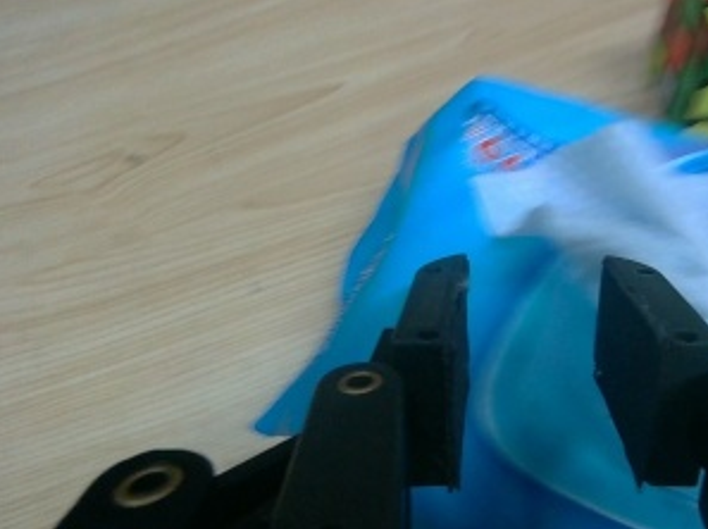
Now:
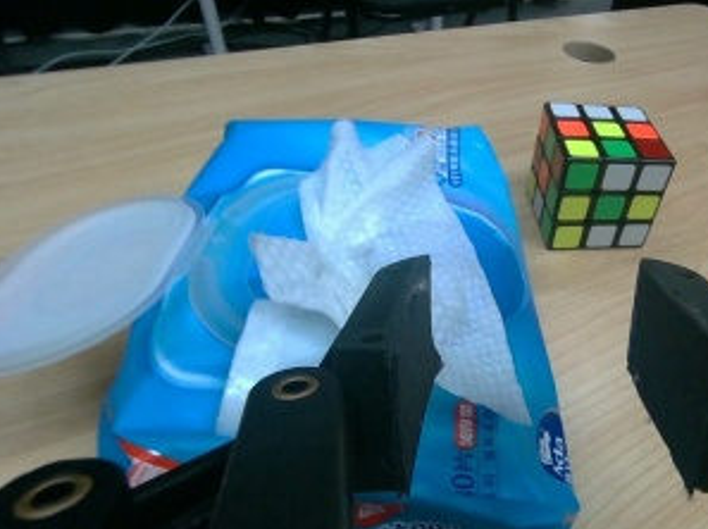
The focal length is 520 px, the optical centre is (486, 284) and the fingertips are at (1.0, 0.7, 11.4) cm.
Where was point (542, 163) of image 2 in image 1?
[680, 29]
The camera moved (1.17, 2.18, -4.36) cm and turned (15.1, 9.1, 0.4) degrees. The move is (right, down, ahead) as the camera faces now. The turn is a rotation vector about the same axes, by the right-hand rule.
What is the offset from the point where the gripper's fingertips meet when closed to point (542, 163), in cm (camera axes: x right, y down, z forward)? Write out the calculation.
Match in image 1: (680, 29)
Lens distortion: small
With the camera's turn undone = (680, 29) rotated by (-15.1, -9.1, -0.4) degrees = (577, 189)
Parallax in x = 577 - 542 = 35 px
Pixels from centre = 577 - 486 = 91 px
Depth = (focal length · move right - pixels from centre · move ahead) / parallax = (520 · 1.17 - 91 · (-4.36)) / 35 = (608.4 - (-396.76)) / 35 = 1005.16 / 35 = 28.7 cm
Right of the camera = (x - centre x) · depth / focal length = (542 - 486) · 28.7 / 520 = 3.1 cm
Down from the camera = (y - centre y) · depth / focal length = (163 - 284) · 28.7 / 520 = -6.7 cm
Offset = (right, down, depth) - fingertips = (3.1, -6.7, 28.7) - (1.0, 0.7, 11.4) = (2.1, -7.4, 17.3) cm
Between the fingers? no
